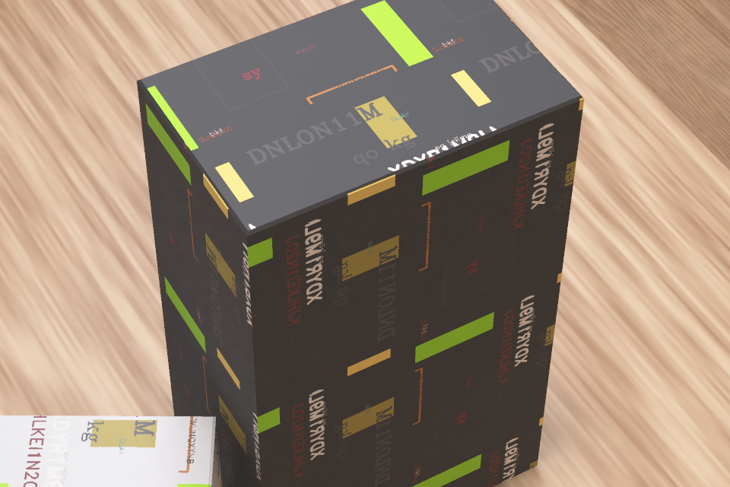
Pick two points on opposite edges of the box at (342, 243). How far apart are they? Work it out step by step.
Actual size ≈ 11.5 cm
Endpoints: (155, 243), (565, 243)
Apparent size = 565 - 155 = 410 px
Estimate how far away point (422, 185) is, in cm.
48.1
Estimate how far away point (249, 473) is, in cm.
54.5
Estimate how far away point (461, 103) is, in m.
0.489
